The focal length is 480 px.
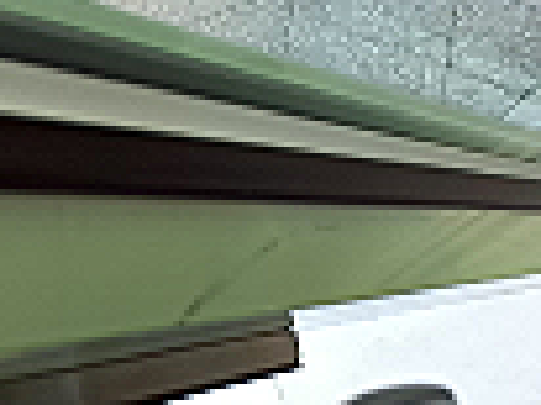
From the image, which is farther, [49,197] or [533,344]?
[533,344]

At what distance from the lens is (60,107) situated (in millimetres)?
137

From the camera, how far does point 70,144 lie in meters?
0.136

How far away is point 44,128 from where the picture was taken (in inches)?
5.19

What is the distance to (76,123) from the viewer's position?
138mm

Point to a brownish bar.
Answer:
[181, 365]

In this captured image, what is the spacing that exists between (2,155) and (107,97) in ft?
0.126

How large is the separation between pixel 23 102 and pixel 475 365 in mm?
1156

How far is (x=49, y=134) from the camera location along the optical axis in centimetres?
13.3

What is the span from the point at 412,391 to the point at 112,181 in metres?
0.109

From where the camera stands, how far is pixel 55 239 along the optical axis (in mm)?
148

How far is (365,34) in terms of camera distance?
3.371 feet

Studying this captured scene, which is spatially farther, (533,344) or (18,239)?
(533,344)

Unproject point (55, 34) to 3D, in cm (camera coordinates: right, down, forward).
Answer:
(-6.6, -5.1, 14.0)

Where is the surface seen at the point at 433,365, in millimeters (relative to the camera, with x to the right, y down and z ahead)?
(382, 387, 1156)

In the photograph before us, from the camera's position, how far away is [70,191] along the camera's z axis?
138mm
